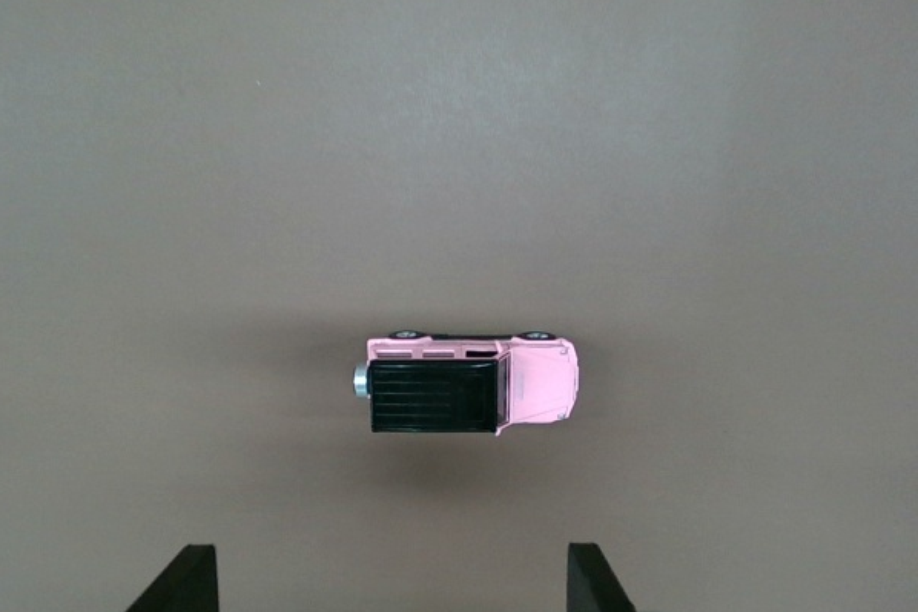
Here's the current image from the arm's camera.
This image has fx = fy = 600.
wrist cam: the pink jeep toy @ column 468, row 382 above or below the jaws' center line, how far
0.018m up
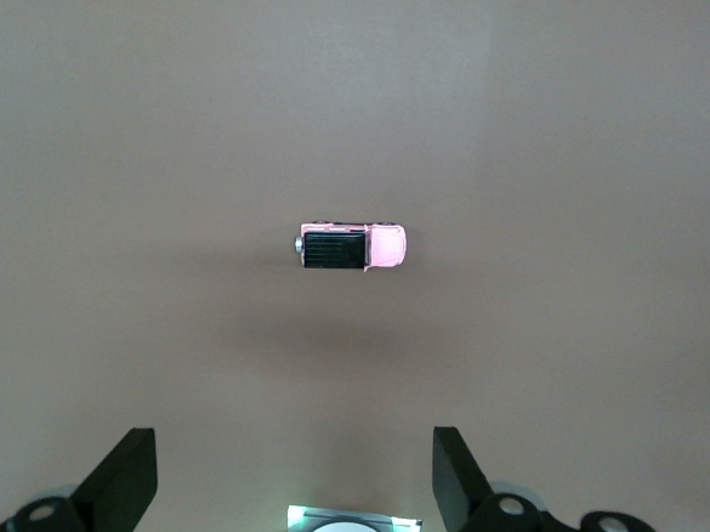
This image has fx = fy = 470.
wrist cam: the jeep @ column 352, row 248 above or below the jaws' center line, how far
0.038m up
